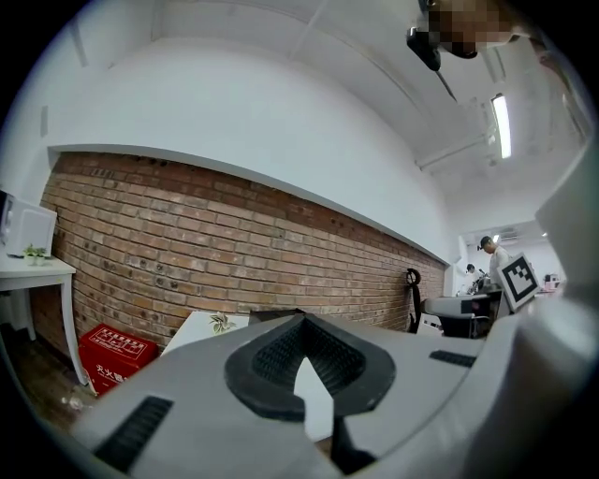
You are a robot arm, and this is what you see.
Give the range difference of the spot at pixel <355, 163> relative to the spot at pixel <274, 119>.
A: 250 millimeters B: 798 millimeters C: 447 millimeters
A
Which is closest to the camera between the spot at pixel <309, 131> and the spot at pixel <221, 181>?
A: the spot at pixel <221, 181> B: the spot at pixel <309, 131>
A
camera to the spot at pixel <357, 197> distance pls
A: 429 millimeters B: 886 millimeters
B
